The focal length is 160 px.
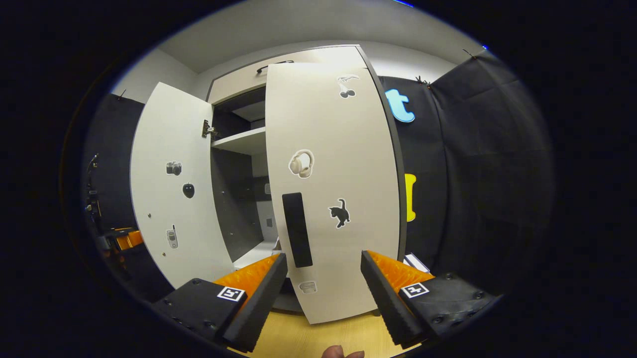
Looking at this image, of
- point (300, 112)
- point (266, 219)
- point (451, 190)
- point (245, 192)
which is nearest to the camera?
point (300, 112)

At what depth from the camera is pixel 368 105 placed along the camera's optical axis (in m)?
0.310

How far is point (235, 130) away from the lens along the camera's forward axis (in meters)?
0.516

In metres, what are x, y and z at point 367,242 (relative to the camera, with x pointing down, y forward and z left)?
(0.148, 0.313, -0.105)

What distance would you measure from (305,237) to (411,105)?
1064 millimetres

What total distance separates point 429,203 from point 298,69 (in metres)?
1.017

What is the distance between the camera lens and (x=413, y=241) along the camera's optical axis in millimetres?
836

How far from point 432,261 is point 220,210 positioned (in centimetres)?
135.3

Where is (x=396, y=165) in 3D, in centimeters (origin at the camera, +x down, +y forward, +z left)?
(-4.3, 31.4, -16.8)

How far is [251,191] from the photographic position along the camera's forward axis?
0.630 metres

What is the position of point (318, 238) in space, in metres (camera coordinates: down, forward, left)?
(0.130, 0.311, 0.000)

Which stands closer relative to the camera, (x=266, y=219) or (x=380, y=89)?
(x=380, y=89)

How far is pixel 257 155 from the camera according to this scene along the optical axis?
66.4 cm

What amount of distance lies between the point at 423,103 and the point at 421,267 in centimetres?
110.8

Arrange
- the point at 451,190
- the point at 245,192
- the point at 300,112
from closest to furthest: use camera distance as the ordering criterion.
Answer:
the point at 300,112 < the point at 245,192 < the point at 451,190

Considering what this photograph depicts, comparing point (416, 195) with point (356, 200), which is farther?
point (416, 195)

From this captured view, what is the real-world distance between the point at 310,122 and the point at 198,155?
1.025 feet

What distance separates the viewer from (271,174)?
0.994ft

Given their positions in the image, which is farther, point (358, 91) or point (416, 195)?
point (416, 195)

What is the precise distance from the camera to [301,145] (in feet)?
1.007

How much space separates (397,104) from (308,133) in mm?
842

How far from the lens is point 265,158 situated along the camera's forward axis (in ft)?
2.171

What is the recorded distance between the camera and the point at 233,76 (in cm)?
34.8
